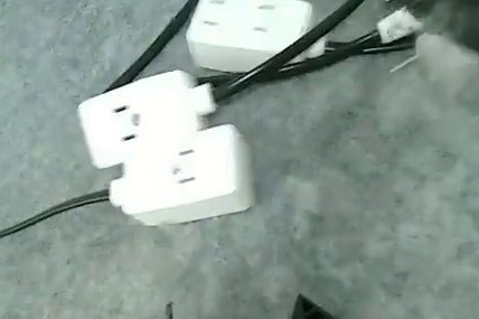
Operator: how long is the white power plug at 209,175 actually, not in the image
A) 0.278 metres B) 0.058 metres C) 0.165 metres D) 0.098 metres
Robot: B
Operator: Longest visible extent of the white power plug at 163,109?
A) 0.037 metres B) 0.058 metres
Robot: B
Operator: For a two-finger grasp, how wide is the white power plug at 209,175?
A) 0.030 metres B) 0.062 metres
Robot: A
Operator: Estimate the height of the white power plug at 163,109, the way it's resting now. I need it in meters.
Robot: 0.027 metres
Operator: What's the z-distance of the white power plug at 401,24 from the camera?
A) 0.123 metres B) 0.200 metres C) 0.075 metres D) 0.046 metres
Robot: B
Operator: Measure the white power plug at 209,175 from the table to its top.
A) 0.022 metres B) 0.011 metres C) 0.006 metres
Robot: A
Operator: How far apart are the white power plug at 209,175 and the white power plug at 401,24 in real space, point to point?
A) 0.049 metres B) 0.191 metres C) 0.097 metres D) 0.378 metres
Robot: C
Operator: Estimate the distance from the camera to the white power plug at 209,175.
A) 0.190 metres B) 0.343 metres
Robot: A
